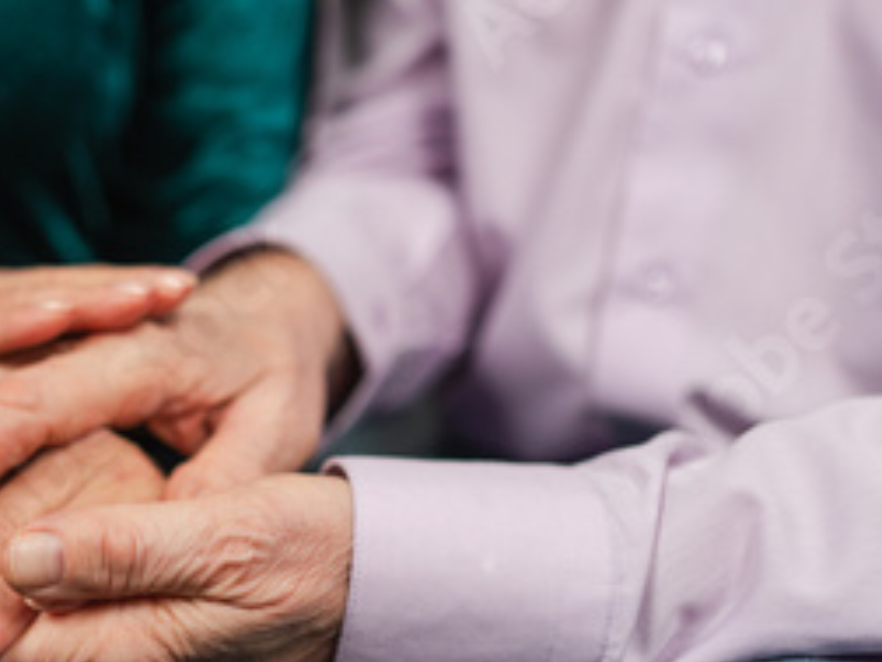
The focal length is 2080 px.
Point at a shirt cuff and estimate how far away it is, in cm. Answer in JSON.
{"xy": [474, 593], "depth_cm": 57.0}
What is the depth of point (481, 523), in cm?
57.2
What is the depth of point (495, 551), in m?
0.570
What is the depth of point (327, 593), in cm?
57.1
